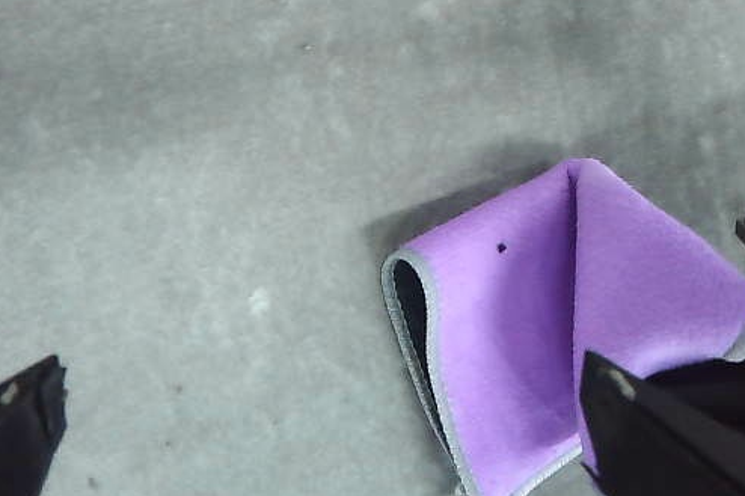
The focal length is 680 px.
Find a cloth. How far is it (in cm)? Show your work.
Location: (563, 269)
Edge pixels: (427, 410), (678, 223)
Span in the image = √((678 − 427)² + (410 − 223)²) = 313 px
Physical span ≈ 12.5 cm
Distance from the camera = focal length × physical span / span in the image = 680 × 12.5 / 313 = 27.2 cm
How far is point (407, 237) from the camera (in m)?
0.295
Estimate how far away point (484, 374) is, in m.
0.285
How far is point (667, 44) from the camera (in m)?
0.352
